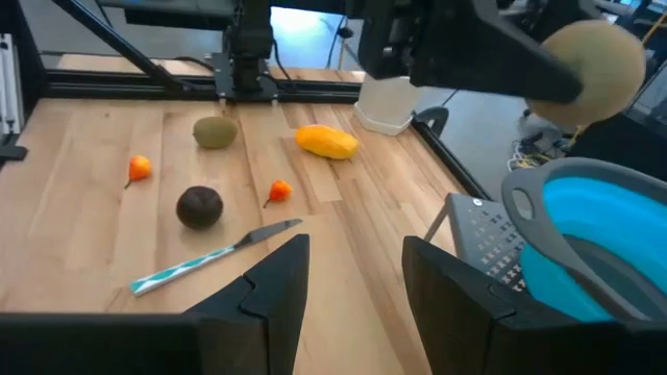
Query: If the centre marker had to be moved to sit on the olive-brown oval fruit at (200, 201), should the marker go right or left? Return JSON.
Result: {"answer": "left"}
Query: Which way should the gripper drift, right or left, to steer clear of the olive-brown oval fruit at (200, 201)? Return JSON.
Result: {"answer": "right"}
